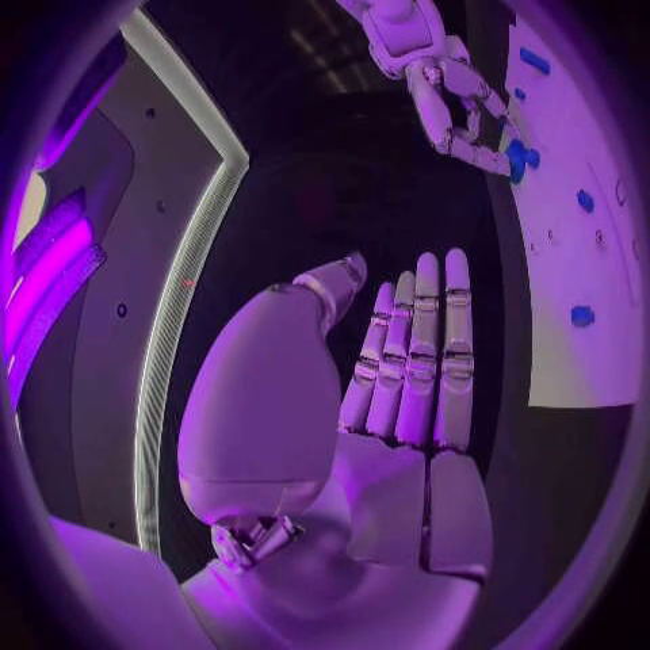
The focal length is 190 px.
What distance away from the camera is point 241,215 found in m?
1.176

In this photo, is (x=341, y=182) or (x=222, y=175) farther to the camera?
(x=222, y=175)

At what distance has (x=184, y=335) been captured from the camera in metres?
1.046

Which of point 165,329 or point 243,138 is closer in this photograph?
point 165,329

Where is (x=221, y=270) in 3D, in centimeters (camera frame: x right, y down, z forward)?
(-71.0, -29.4, 107.7)

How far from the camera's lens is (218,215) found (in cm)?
124.6

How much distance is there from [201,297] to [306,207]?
85.5 cm

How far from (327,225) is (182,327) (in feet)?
3.754

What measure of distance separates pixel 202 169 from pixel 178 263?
687mm

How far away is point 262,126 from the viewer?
1.180 meters

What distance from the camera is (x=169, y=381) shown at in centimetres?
98.4

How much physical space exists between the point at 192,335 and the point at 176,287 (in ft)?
1.063

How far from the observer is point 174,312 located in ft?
3.327

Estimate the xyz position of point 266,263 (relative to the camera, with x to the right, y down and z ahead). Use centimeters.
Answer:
(-34.1, -27.3, 95.3)

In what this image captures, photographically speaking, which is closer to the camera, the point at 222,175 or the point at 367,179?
the point at 367,179

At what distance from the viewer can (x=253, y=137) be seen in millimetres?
1298

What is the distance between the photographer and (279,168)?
3.888 feet

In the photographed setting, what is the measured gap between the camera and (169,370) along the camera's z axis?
3.224ft

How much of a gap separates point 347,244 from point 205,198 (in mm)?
1252

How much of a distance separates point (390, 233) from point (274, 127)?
137.5cm

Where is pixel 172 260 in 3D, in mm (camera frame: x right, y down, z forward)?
(-1124, -374, 1007)
